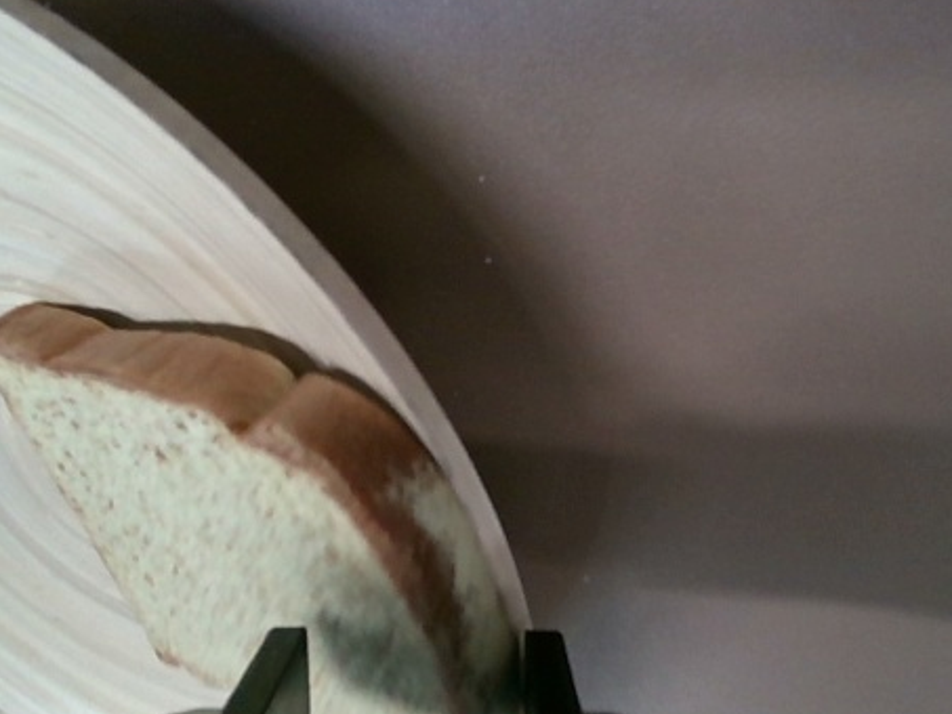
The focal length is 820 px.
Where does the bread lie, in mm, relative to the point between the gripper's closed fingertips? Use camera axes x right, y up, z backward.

(-29, 38, 16)

